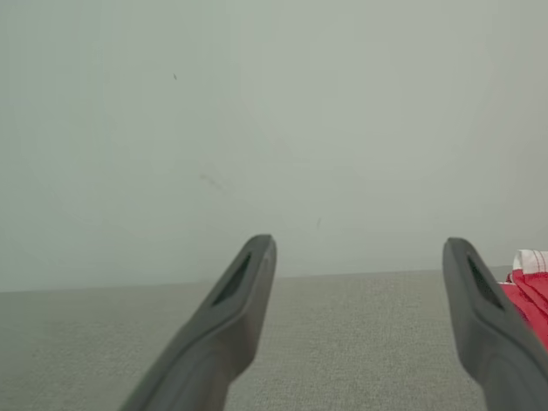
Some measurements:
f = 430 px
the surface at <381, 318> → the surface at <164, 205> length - 45.2 centimetres
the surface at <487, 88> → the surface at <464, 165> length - 11.2 centimetres
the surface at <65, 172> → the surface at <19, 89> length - 13.9 centimetres
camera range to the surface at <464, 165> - 58.2 centimetres
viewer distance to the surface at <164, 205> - 73.2 centimetres
